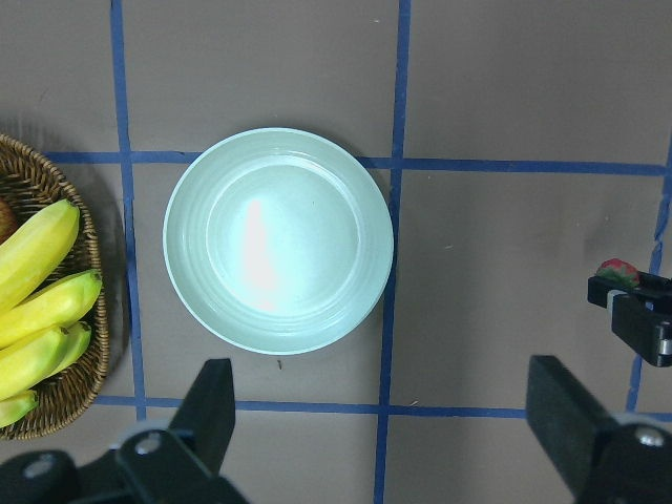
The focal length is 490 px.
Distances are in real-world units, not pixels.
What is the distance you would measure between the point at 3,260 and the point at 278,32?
0.920 ft

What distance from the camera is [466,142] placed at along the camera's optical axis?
422 mm

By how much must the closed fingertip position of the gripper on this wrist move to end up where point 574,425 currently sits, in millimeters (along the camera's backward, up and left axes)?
(45, -2, -42)

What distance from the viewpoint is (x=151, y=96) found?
418 millimetres

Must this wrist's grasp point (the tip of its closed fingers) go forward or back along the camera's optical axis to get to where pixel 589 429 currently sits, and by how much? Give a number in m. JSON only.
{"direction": "back", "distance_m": 0.051}

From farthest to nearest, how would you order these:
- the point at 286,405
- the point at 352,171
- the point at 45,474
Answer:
1. the point at 286,405
2. the point at 352,171
3. the point at 45,474

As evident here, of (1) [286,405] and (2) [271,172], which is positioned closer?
(2) [271,172]

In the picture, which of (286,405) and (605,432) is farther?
(286,405)

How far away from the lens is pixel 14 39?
410 mm

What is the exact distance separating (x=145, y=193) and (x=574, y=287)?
1.300ft

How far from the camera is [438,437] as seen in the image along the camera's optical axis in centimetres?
48.1

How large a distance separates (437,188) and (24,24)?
37.5 centimetres

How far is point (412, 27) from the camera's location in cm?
40.4

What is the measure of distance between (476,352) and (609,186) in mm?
189

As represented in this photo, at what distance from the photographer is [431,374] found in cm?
46.7

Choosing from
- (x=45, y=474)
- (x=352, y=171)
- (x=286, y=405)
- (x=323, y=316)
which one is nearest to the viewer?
(x=45, y=474)

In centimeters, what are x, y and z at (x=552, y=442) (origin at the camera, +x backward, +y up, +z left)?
(-12.7, -5.0, -5.4)

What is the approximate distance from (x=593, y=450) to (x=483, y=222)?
343mm

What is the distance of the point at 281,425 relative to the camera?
0.481 m

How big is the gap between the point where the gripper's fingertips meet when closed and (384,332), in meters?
0.304

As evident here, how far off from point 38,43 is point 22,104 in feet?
0.175

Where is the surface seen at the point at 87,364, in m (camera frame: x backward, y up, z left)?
(-0.443, -0.104, 0.232)

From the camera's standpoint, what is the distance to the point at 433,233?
43.9 centimetres

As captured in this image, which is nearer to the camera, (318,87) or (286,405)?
(318,87)

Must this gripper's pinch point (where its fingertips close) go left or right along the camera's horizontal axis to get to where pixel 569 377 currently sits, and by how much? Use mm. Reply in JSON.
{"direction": "right", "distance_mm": 47}

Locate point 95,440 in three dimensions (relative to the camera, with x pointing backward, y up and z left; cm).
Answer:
(-48.7, -18.9, 24.8)

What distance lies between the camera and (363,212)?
0.424 metres
